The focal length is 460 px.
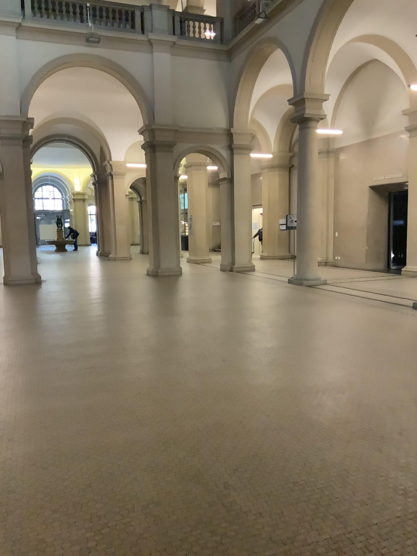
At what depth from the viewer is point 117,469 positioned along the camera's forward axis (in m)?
2.97

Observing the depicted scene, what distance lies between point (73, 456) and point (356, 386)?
2599 millimetres

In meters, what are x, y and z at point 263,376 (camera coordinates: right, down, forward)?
(0.56, 1.06, 4.71)

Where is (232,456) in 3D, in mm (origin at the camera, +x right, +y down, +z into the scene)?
(167, 1244, 3111)

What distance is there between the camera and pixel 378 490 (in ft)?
8.78

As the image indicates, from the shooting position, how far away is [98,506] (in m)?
2.59

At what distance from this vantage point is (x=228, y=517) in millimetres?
2471

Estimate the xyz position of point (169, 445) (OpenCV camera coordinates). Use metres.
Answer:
(-0.27, 1.24, 3.29)

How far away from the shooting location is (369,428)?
3480 millimetres

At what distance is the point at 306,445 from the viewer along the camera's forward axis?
324 cm

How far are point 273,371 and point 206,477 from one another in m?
2.11

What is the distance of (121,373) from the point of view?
4.81 m

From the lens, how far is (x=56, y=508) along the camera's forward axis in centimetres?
258

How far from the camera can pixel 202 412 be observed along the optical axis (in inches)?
151
